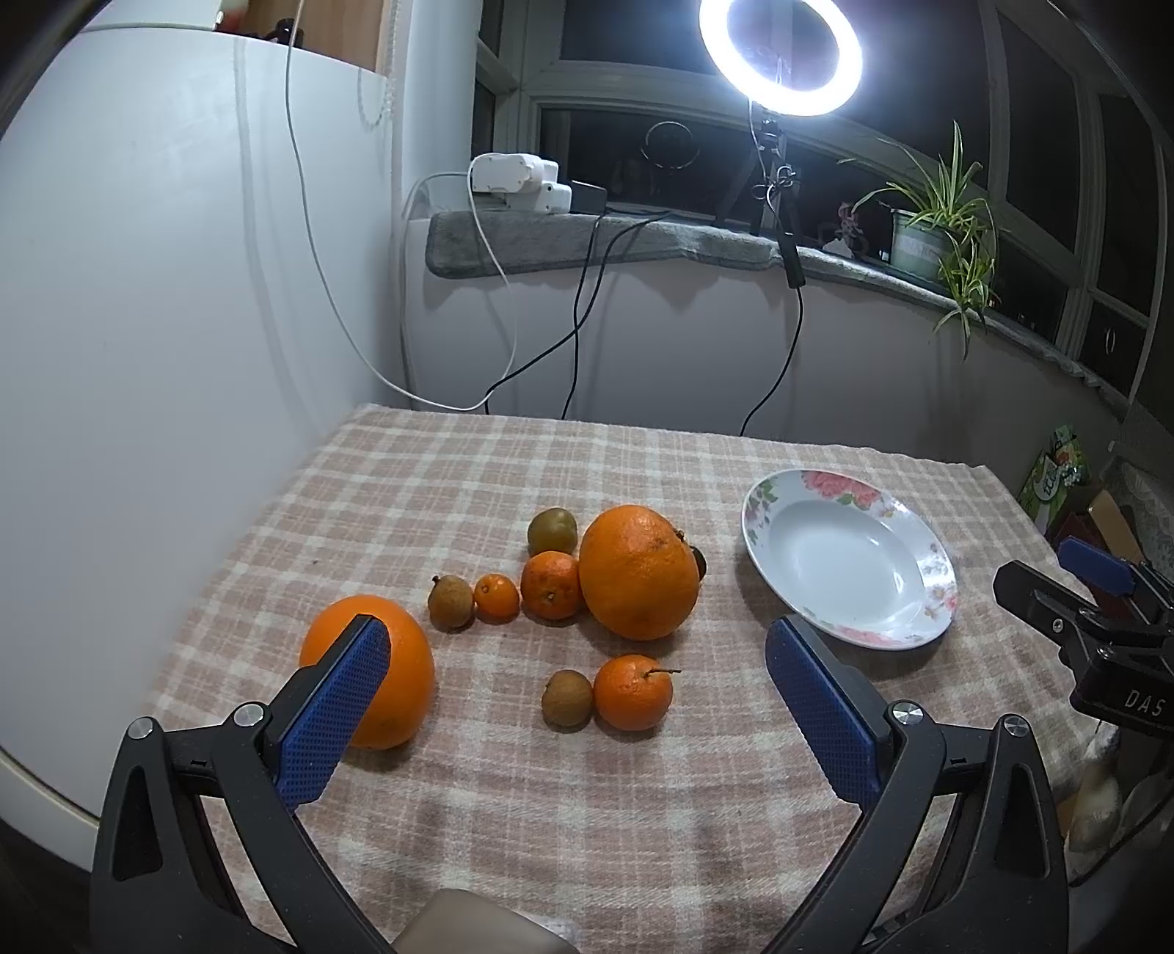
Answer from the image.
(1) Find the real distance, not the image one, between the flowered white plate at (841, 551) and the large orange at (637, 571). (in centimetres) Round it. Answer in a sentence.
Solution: In the real scene, the flowered white plate at (841, 551) and the large orange at (637, 571) are separated by 19 cm, point to point.
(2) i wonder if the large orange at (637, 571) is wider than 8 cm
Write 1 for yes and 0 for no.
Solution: 0
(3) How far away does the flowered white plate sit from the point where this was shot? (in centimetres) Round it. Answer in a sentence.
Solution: The scene depth at the flowered white plate is 30 cm.
